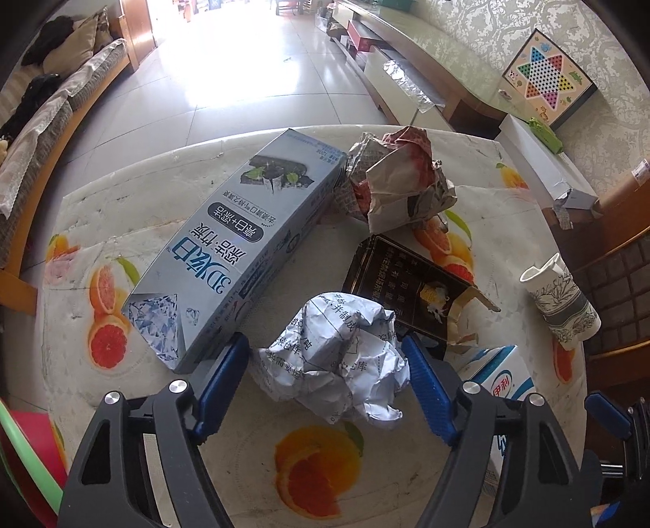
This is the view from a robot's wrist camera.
Input: Say which is nearer to the lens: the torn black cigarette pack at [410, 284] or the grey toothpaste box at [239, 248].
[A] the torn black cigarette pack
[B] the grey toothpaste box
Output: B
Input: Need the closer of the surface at [341, 130] and the crumpled white paper ball at [336, 357] to the camera.
[A] the surface at [341, 130]
[B] the crumpled white paper ball at [336, 357]
Output: B
Input: How far does the camera sit from the crumpled newspaper wad at [398, 178]?
[A] 10.8 centimeters
[B] 5.3 centimeters
Output: A
Input: camera to the surface at [120, 272] distance pls
[A] 13.4 centimeters
[B] 21.1 centimeters
Output: A
Input: In terms of distance from the camera, does the surface at [420, 362] exceed the surface at [444, 286]?
[A] No
[B] Yes
Output: A
Input: Need depth of the surface at [261, 369] from the camera.
[A] 4.0 centimeters
[B] 6.4 centimeters
[C] 16.1 centimeters
[D] 10.1 centimeters
Output: D
Input: Can you tell how far the surface at [422, 211] is from the camera?
[A] 22.6 centimeters
[B] 12.1 centimeters
Output: B
Input: How far away does the surface at [288, 427] sit from the point where this was shot?
[A] 11.9 centimeters
[B] 5.5 centimeters
[C] 25.8 centimeters
Output: A
